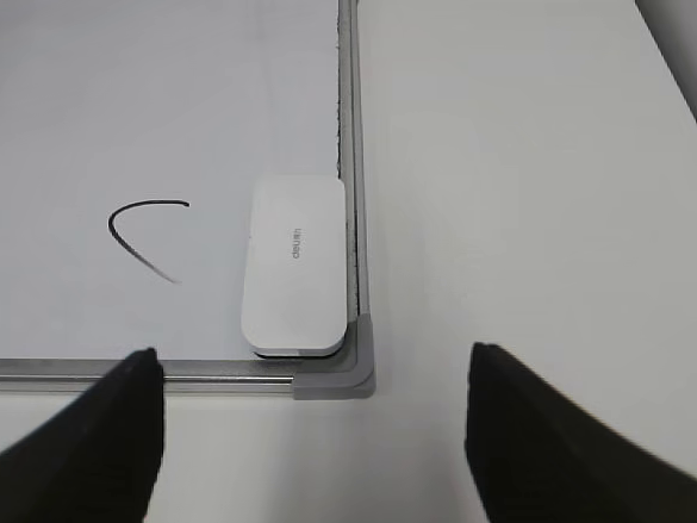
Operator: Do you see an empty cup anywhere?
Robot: no
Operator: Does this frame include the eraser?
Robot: yes
